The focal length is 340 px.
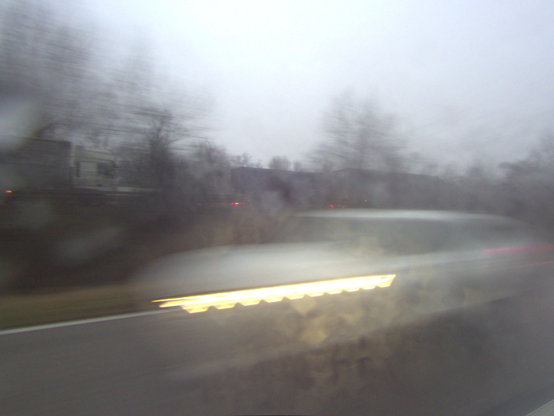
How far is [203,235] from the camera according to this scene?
9.66 metres

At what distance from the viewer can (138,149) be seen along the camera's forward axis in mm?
11087

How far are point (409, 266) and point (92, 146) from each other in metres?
8.67

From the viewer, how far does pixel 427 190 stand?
17213mm

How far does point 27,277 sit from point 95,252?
141 inches

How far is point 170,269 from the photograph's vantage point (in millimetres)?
9334

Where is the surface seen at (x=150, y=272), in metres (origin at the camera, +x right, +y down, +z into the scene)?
(-3.37, 1.66, 9.06)

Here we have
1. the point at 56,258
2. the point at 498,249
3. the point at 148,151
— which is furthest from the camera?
the point at 148,151

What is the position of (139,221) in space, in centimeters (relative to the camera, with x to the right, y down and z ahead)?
(-419, 39, 1036)

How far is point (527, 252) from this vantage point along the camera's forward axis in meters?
4.89

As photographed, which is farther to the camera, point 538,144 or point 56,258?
point 538,144

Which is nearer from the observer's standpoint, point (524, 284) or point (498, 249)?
point (498, 249)

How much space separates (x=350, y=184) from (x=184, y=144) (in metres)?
7.48

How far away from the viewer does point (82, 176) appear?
349 inches

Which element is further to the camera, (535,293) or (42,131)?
(42,131)

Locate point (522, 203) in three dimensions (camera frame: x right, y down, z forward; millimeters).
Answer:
(14242, -247, 19877)

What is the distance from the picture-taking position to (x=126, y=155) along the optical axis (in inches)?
409

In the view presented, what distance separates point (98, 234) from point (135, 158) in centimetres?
221

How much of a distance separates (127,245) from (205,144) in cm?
587

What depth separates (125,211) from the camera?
10.8 metres

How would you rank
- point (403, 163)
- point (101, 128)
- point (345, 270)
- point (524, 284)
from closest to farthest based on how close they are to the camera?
point (345, 270) → point (524, 284) → point (101, 128) → point (403, 163)

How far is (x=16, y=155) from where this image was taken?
24.8 feet

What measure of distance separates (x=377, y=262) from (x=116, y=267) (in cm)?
709
